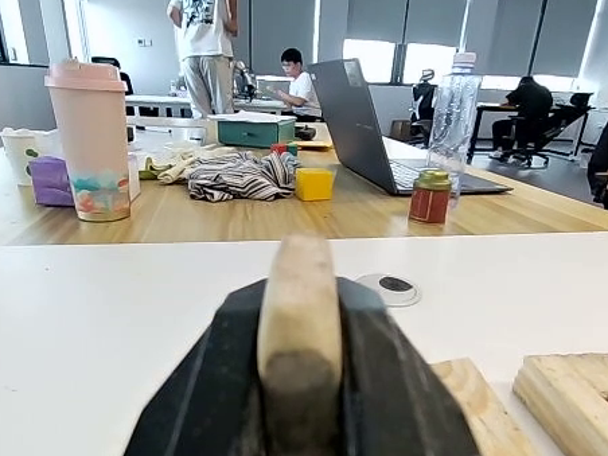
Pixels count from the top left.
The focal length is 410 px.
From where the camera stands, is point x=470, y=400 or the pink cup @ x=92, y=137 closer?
Point x=470, y=400

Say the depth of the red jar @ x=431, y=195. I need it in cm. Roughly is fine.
47 centimetres

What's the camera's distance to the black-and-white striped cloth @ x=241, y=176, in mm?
556 millimetres

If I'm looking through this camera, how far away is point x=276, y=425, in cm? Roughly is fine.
6 centimetres

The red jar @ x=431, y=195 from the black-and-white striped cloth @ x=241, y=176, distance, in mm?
248 millimetres

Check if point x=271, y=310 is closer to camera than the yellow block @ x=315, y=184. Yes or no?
Yes

